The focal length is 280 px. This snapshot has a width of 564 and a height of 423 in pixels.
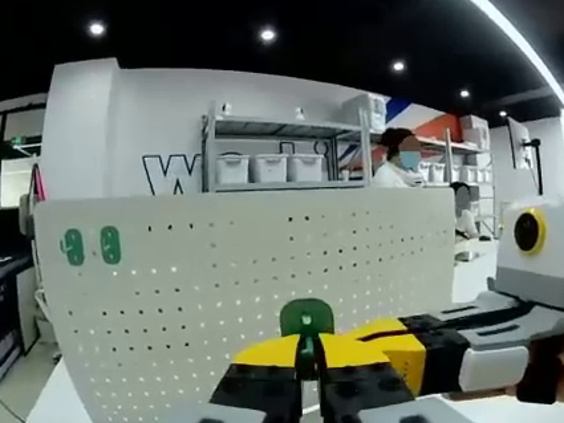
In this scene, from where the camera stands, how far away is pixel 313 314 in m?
0.119

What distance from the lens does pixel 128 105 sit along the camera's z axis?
7.763 feet

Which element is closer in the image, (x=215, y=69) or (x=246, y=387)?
(x=246, y=387)

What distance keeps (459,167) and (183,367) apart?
4.166 m

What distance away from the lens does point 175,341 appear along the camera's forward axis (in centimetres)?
31.7

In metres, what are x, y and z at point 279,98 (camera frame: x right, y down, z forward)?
(-0.044, -1.263, 2.973)

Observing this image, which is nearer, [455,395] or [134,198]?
[455,395]

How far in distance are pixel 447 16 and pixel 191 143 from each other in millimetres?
2990

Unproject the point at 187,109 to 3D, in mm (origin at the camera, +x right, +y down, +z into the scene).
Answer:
(-973, -1024, 2606)

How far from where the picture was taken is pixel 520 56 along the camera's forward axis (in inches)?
88.97

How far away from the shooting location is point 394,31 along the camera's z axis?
239.2cm

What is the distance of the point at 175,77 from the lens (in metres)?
2.543

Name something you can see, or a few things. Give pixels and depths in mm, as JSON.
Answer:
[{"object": "white pegboard", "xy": [243, 277], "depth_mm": 349}]

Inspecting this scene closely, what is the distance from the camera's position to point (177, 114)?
256.7 centimetres

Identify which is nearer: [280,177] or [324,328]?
[324,328]

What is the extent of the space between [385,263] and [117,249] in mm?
393

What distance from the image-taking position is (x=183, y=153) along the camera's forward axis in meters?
2.604

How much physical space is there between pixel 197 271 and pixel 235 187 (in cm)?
195.3
